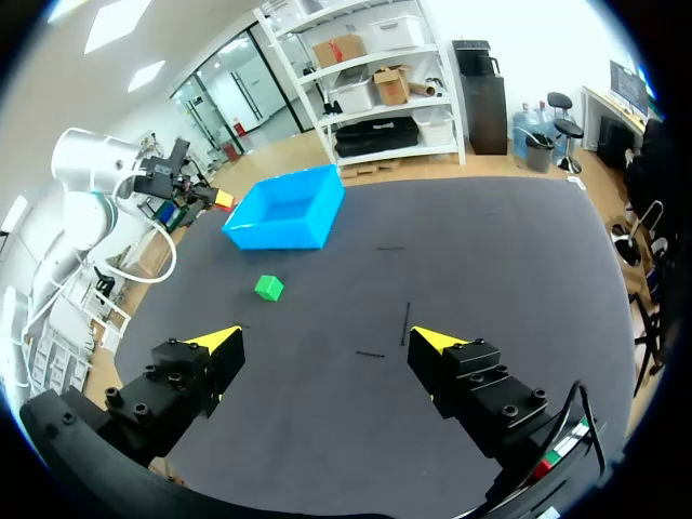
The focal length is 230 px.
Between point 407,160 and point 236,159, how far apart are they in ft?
11.462

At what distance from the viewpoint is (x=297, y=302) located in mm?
347

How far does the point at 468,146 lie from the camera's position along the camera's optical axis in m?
1.626

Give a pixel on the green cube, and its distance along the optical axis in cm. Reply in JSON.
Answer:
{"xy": [268, 288], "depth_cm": 34.9}

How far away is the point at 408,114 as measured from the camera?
1.685m

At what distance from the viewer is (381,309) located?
0.287m

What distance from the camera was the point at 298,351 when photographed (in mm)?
289

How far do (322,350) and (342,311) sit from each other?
6.0 cm

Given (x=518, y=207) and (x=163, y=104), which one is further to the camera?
(x=163, y=104)

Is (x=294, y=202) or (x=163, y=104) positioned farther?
(x=163, y=104)

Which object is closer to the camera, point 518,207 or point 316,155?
point 518,207

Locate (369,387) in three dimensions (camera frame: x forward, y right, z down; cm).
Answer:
(22.5, 4.0, 15.3)

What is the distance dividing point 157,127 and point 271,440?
5.561 meters

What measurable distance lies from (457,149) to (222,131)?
429.2 centimetres

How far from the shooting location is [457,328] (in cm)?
22.9

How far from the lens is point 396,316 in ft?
0.894

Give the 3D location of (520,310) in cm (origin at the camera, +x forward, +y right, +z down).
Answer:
(20.2, 22.5, 7.1)

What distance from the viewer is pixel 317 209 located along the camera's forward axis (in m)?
0.378
